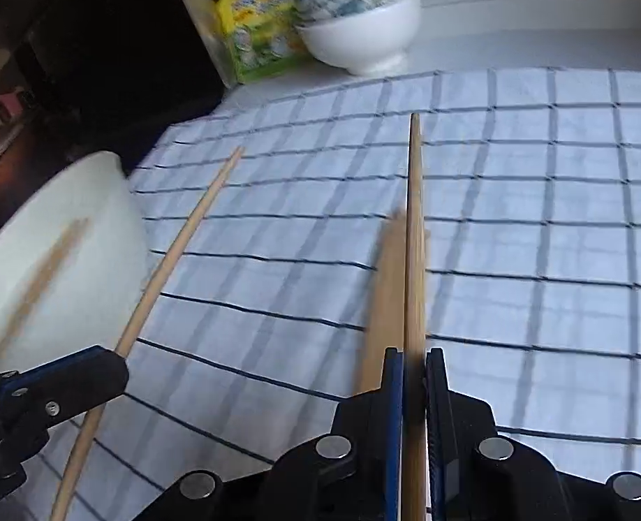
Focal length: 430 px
Measured from the camera, the spot at (233, 262) is 29 cm away.
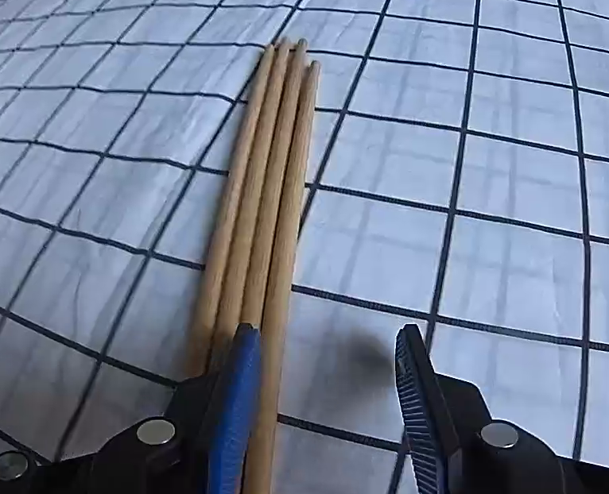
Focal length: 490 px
Measured from the camera, the spot at (200, 233) is 16 cm away.
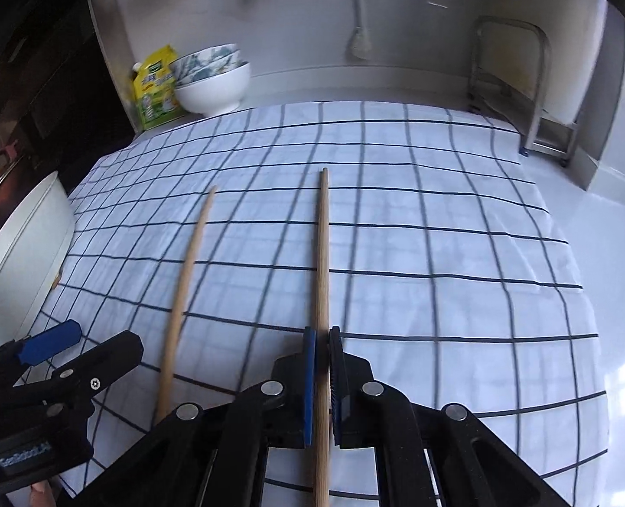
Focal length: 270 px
Measured from the camera, the spot at (397, 129) is 25 cm away.
